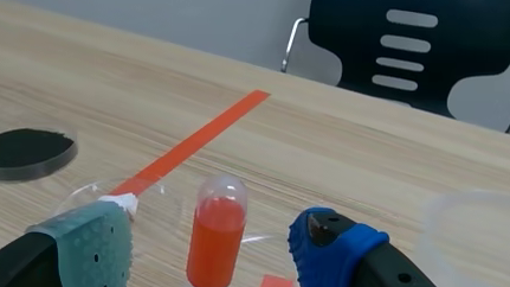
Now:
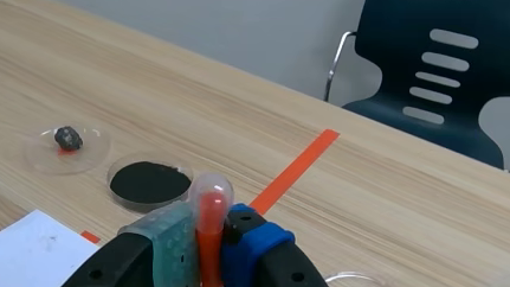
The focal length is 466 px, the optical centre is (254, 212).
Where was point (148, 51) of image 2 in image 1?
[59, 28]
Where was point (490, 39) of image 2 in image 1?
[449, 15]
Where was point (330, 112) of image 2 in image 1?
[263, 75]
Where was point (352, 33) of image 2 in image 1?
[304, 20]
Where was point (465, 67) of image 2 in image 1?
[427, 47]
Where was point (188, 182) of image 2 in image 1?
[71, 145]
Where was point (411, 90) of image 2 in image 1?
[373, 79]
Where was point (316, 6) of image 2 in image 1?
out of view
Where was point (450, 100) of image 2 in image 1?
[415, 86]
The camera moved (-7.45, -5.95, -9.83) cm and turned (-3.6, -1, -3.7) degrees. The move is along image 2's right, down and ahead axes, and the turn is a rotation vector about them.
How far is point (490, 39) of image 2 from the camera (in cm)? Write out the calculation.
Same point in image 1: (449, 15)
Lens distortion: small
Without the rotation = (449, 15) rotated by (3.6, 1, 3.7) degrees = (478, -8)
Disparity in y = -8 - 39 = -47 px
Pixels from centre = -8 - 212 = -220 px
Depth = (focal length * move down - pixels from centre * move ahead) / disparity = (466 * (-5.95) - (-220) * (-9.83)) / (-47) = (-2772.7 - 2162.6) / (-47) = -4935.3 / (-47) = 105.0 cm
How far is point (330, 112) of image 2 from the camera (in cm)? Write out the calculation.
Same point in image 1: (263, 75)
Lens distortion: small
Without the rotation = (263, 75) rotated by (3.6, 1, 3.7) degrees = (281, 44)
Disparity in y = 44 - 112 = -68 px
Pixels from centre = 44 - 212 = -168 px
Depth = (focal length * move down - pixels from centre * move ahead) / disparity = (466 * (-5.95) - (-168) * (-9.83)) / (-68) = (-2772.7 - 1651.44) / (-68) = -4424.14 / (-68) = 65.1 cm
